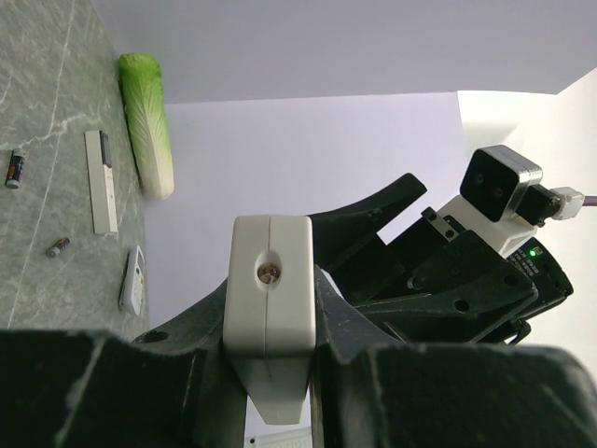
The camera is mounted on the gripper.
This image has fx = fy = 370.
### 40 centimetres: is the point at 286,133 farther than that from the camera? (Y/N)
Y

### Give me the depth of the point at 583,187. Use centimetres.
113.4

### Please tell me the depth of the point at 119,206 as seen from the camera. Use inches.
26.1

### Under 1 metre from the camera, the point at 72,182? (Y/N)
Y

